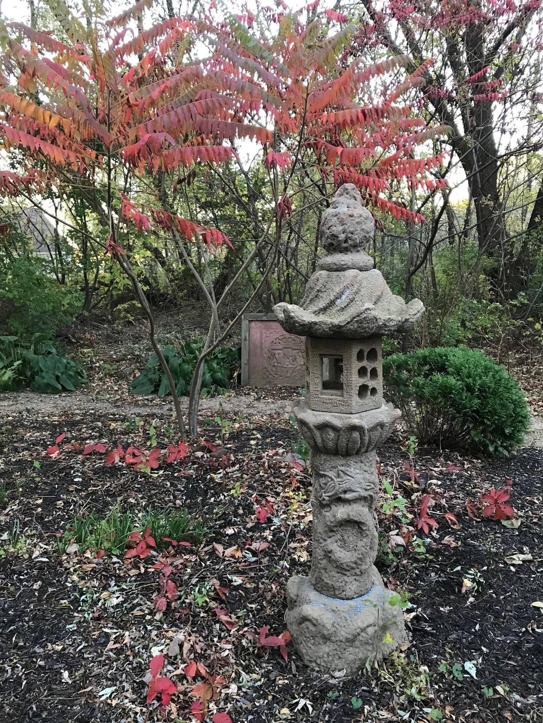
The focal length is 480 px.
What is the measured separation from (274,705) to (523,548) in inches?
78.9

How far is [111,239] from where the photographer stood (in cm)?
360

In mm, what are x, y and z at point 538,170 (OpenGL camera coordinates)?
(4564, 3264, -8211)

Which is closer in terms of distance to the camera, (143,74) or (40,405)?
(143,74)

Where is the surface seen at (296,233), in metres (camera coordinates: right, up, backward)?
(0.40, 2.04, -7.68)

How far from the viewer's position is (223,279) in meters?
10.5

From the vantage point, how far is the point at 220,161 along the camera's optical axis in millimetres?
3336

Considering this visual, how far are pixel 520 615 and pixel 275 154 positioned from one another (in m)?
3.14

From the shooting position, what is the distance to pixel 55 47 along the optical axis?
323 cm

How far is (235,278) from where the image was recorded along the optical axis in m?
4.82

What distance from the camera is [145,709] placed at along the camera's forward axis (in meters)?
2.16

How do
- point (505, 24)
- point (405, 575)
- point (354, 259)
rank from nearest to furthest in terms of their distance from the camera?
point (354, 259) → point (405, 575) → point (505, 24)

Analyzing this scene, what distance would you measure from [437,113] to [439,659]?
22.0 ft

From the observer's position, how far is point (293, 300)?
9.55m

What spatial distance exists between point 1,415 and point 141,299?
2.95 metres

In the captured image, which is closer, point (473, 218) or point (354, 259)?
point (354, 259)

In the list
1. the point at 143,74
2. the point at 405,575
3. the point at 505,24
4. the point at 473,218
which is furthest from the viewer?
the point at 473,218

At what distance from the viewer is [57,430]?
18.2 feet

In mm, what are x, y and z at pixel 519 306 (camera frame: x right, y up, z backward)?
(5011, 1116, -9734)

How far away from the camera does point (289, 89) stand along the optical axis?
3.37 meters

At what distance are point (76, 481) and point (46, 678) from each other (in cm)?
201

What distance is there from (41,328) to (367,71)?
7.01 meters
